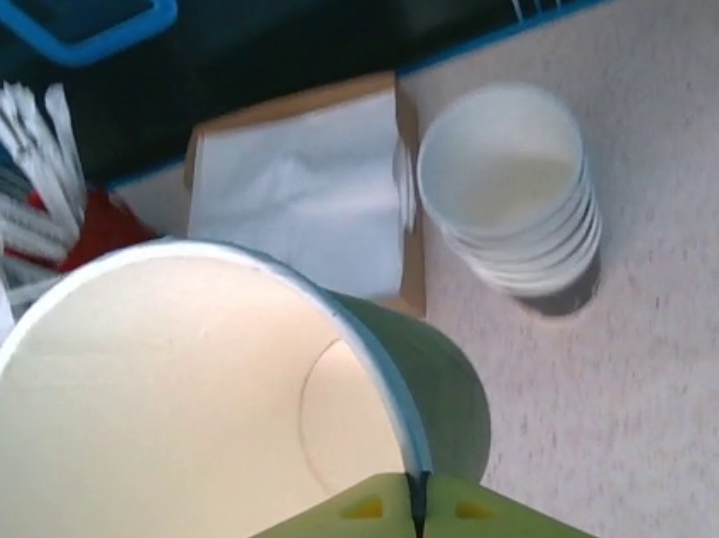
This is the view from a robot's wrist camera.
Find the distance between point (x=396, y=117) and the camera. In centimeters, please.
55.6 cm
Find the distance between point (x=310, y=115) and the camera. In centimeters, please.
60.4 cm
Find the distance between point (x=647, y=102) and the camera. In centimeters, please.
51.8 cm
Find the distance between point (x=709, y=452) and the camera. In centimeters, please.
41.3 cm
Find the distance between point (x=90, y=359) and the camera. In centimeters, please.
13.4 cm
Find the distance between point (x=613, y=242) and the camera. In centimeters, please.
48.9 cm
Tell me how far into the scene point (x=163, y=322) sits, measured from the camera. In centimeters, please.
14.1 cm
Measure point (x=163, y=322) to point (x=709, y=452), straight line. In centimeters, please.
39.7 cm
